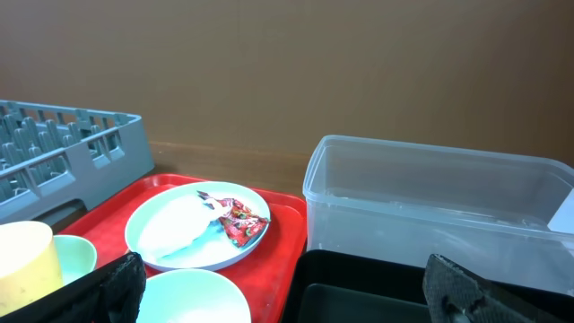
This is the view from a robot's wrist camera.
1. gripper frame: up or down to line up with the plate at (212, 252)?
down
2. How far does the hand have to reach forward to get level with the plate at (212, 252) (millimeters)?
200 mm
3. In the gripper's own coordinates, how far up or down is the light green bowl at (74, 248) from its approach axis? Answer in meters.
0.139 m down
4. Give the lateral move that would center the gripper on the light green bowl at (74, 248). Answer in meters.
0.222 m to the left
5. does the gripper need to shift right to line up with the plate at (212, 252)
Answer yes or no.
no
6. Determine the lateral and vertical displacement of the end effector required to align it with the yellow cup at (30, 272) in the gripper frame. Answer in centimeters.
19.7 cm to the left and 10.0 cm down
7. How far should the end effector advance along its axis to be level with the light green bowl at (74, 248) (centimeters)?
16.6 cm
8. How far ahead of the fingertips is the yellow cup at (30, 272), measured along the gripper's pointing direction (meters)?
0.094 m
